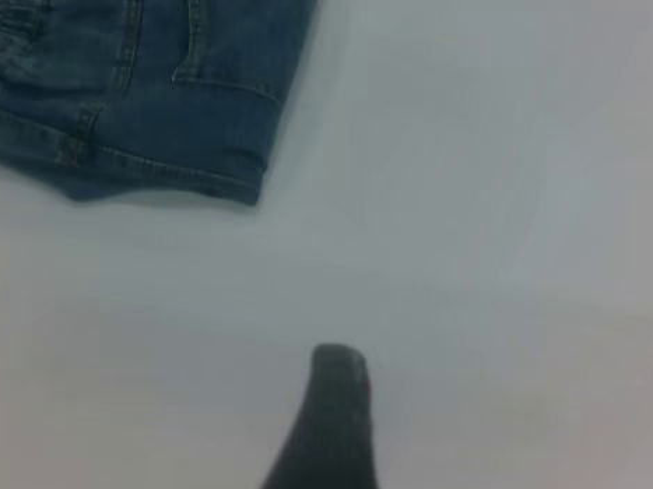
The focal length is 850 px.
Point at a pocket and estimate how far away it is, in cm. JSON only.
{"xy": [248, 21], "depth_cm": 61.2}
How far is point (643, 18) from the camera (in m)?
0.670
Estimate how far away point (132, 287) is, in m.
0.520
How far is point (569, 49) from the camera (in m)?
0.648
